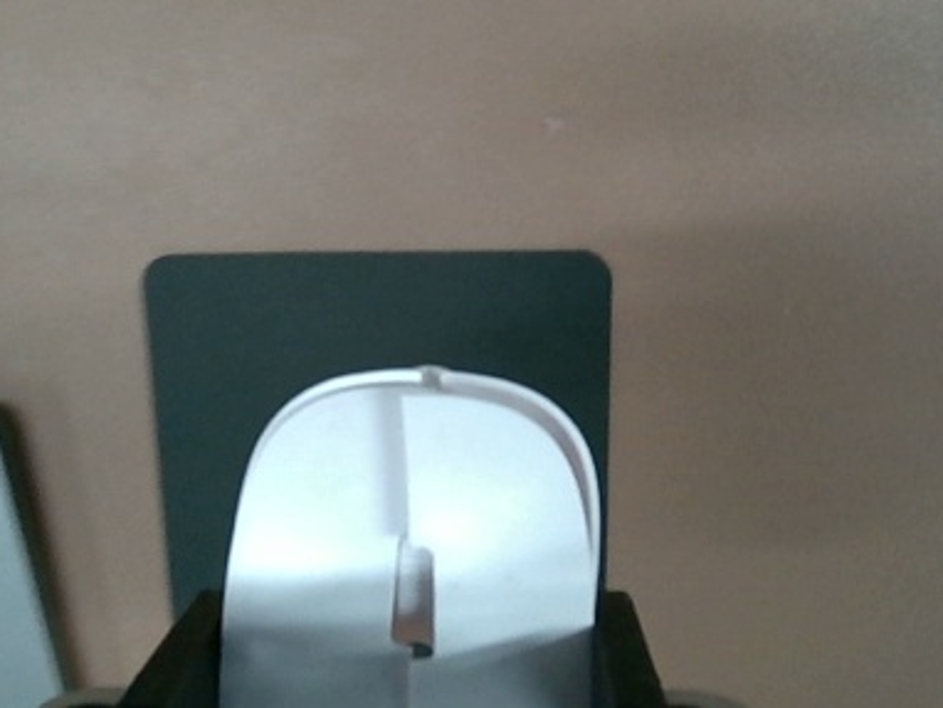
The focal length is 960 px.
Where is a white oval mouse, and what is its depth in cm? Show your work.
Position in the image: (415, 543)
Edges: (224, 625), (589, 638)
Size in the image = √((589 - 224)² + (638 - 625)²) = 365 px
True size ≈ 5.3 cm
Depth = focal length · true size / size in the image = 960 · 5.3 / 365 = 13.9 cm
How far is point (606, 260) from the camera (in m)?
0.320
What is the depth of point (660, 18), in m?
0.304
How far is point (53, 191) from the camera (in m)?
0.322
